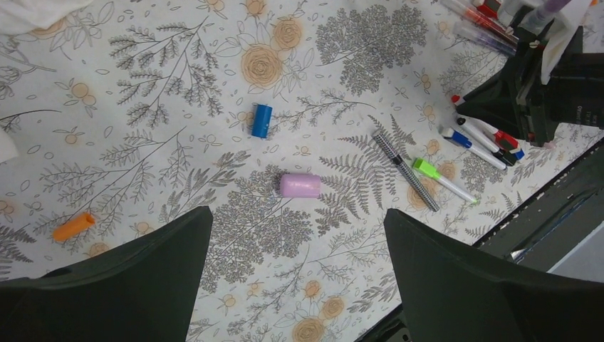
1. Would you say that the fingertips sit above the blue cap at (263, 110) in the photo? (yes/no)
no
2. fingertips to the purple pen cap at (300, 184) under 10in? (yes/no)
yes
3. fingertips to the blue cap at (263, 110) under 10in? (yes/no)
yes
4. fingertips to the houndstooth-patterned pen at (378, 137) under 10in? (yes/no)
yes
